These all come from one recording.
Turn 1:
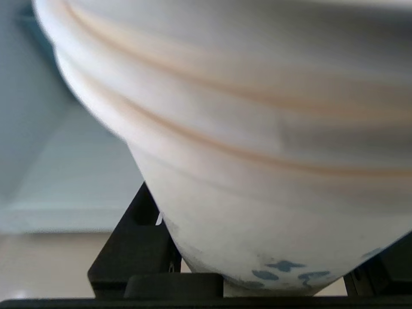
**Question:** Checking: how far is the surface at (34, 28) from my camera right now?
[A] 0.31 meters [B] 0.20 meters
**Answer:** B

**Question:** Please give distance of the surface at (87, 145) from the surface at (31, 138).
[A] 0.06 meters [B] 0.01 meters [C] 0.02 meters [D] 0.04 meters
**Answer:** D

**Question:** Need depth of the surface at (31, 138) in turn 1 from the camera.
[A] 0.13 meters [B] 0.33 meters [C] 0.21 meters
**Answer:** C

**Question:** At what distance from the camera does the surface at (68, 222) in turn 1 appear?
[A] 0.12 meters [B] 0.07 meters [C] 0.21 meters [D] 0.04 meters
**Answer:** C

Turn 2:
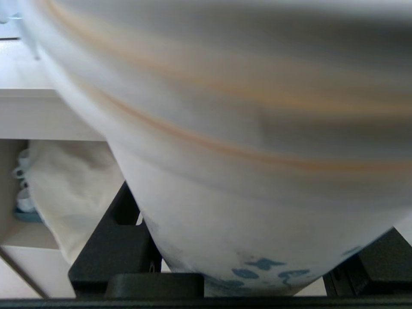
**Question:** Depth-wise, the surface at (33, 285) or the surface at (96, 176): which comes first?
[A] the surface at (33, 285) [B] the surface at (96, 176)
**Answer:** B

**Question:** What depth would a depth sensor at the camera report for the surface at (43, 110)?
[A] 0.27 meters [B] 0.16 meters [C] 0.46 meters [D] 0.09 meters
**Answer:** C

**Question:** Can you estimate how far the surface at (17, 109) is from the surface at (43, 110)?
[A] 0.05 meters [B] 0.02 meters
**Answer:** A

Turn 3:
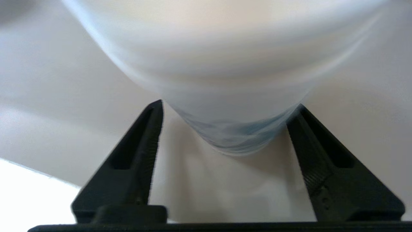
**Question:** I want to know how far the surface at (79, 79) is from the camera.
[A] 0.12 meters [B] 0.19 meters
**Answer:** B

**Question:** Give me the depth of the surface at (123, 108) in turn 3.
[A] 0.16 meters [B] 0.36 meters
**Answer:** A

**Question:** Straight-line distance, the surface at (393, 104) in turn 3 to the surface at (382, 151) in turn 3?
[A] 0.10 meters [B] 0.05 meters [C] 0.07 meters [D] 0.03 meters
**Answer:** D

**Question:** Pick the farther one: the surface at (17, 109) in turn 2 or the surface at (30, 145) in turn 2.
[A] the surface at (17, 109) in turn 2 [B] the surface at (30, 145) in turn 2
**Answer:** B

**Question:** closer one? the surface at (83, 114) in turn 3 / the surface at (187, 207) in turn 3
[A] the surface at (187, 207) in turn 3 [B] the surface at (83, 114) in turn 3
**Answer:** A

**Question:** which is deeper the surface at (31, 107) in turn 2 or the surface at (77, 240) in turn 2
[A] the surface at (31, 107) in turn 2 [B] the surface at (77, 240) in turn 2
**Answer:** B

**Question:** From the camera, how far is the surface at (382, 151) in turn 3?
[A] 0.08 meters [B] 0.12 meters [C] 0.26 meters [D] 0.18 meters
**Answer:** B

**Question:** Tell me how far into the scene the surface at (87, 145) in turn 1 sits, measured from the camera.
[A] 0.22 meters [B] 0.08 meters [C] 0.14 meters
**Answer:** A

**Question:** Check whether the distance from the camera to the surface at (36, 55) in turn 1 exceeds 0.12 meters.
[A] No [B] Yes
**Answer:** B

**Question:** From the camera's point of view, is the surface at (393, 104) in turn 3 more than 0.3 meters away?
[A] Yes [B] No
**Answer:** B

